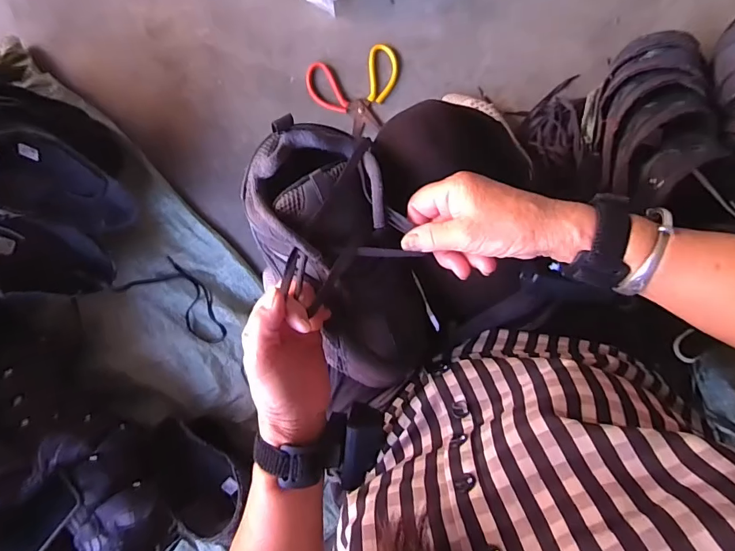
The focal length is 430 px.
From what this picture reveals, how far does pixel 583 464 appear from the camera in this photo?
0.792ft

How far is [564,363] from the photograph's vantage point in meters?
0.322

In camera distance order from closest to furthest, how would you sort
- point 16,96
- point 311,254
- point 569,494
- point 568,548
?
point 568,548 < point 569,494 < point 311,254 < point 16,96

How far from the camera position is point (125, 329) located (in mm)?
887

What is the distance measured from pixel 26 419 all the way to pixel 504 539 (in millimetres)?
768

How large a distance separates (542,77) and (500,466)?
0.756 m

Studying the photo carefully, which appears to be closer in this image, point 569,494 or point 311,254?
point 569,494

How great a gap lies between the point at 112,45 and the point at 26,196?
335 millimetres

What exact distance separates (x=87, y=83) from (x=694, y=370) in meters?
1.195

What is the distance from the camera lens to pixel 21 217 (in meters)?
0.716

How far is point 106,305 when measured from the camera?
894mm

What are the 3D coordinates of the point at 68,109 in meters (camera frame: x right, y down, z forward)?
(-0.509, -0.282, 0.738)

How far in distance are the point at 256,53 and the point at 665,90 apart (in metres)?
0.678

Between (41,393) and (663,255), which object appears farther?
(41,393)

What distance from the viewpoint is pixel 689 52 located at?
2.145 ft

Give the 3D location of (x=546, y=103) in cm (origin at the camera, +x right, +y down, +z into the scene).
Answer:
(32.5, -31.2, 78.4)

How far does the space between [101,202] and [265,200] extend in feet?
1.704

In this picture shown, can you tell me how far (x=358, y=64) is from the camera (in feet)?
2.601

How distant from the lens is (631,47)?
2.209 feet

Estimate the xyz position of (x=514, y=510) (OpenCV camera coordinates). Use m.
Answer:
(0.081, 0.130, 0.240)

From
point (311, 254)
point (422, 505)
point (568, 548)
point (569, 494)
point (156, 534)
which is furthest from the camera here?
point (156, 534)

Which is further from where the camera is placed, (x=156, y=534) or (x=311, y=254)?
(x=156, y=534)

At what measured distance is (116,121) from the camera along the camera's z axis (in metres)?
0.822
